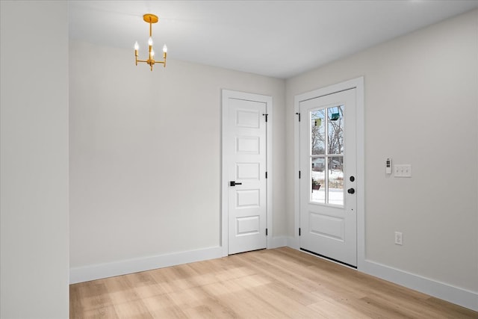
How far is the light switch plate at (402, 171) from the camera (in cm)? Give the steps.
Edges: (394, 171), (411, 171)
True size: about 17.9 cm
Apparent size = 411 - 394 = 17 px
Focal length: about 290 px
Distance = focal length * true size / apparent size = 290 * 17.9 / 17 = 305.4 cm
